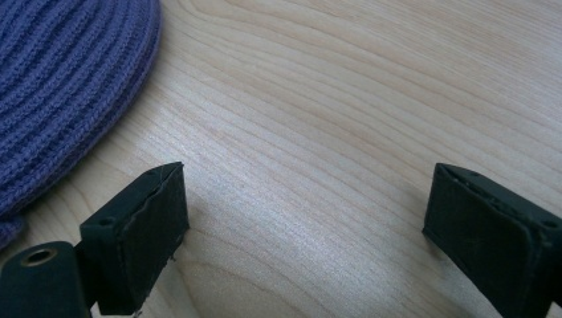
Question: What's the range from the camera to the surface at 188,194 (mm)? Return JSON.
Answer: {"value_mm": 106}

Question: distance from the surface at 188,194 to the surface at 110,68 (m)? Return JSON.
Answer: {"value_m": 0.060}

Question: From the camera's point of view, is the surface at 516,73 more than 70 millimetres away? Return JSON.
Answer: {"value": true}

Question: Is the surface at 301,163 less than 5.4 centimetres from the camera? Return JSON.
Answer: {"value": false}

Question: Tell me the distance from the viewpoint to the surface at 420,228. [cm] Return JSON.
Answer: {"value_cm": 10.0}

